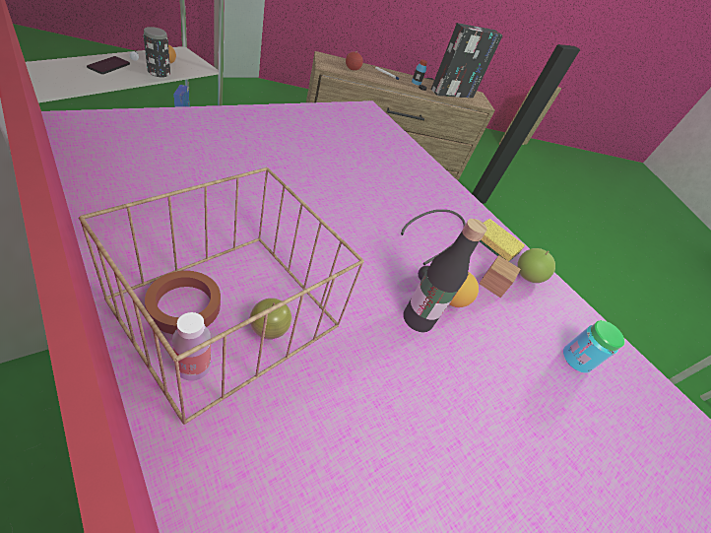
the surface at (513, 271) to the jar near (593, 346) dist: 0.197m
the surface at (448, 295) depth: 0.625m
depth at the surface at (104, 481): 0.216m
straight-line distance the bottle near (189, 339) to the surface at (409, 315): 0.361m
